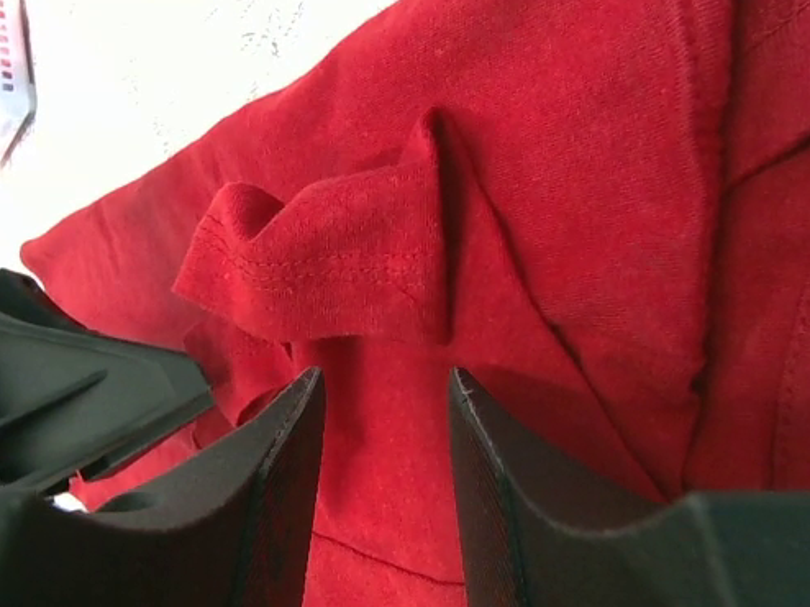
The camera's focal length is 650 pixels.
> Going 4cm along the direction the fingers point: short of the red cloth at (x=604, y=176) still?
no
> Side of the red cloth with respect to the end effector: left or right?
right
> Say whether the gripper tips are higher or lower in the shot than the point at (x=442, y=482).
higher
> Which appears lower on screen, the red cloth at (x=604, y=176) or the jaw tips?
the jaw tips
